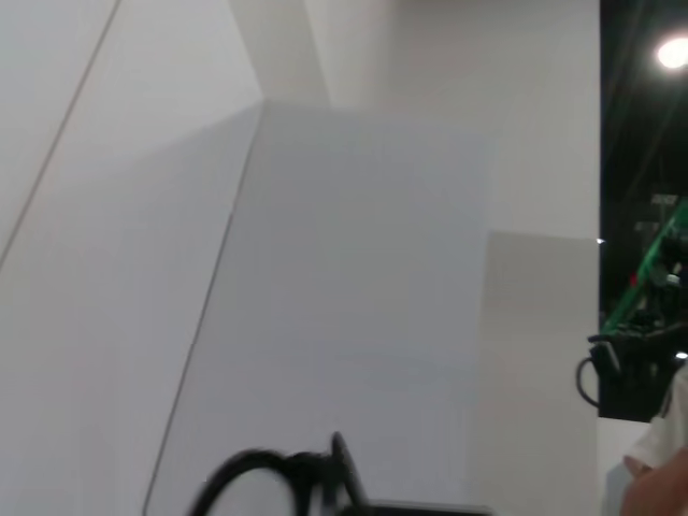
Query: the depth at the spot at pixel <231, 188> in cm? Answer in a sentence.
Result: The distance from the camera to the spot at pixel <231, 188> is 102 centimetres.
Query: I'd like the distance from the camera to the spot at pixel <499, 329>. [cm] Answer in a sentence.
Result: From where the picture was taken, the spot at pixel <499, 329> is about 197 centimetres away.
Query: Hey, which is nearer the camera, the spot at pixel <486, 227> or the spot at pixel <80, 395>? Answer in a sentence.
Result: When the spot at pixel <486, 227> and the spot at pixel <80, 395> are compared by distance to the camera, the closer is the spot at pixel <80, 395>.
Query: what is distance of the spot at pixel <552, 99> to the camera
[cm] Answer in a sentence.
Result: Looking through the camera, the spot at pixel <552, 99> is about 237 centimetres away.
Query: Between the spot at pixel <506, 48> and the spot at pixel <337, 88>, what's the distance in cm? Answer in a sentence.
Result: The actual distance between the spot at pixel <506, 48> and the spot at pixel <337, 88> is close to 95 centimetres.
